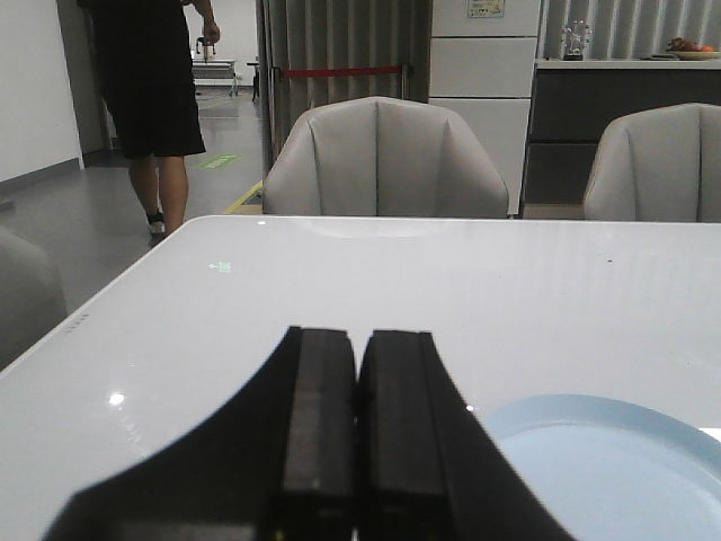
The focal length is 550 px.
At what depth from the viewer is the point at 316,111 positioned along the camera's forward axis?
119.0cm

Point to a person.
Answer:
(152, 79)

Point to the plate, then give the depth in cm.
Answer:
[608, 462], 37.6 cm

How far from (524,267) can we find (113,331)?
19.17 inches

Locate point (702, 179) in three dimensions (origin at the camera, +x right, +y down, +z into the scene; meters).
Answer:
(0.636, -0.122, 1.040)

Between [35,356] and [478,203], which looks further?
[478,203]

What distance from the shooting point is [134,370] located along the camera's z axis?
49.4cm

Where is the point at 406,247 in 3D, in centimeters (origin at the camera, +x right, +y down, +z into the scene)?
(6.4, 0.3, 79.1)

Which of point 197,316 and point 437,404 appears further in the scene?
point 197,316

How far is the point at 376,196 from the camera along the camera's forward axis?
1.19 metres

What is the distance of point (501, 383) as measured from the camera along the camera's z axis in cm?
46.6

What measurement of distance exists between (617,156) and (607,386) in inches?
26.50

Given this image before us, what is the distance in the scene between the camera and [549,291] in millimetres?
641

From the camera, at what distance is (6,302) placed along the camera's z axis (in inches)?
26.75

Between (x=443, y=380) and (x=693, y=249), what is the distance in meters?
0.80

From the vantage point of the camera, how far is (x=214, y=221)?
918 mm

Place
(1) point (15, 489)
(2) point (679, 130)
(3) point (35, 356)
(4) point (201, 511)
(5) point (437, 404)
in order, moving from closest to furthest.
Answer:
1. (4) point (201, 511)
2. (5) point (437, 404)
3. (1) point (15, 489)
4. (3) point (35, 356)
5. (2) point (679, 130)

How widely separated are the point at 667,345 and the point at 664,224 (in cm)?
41.7

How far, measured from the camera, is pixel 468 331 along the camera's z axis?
552 millimetres
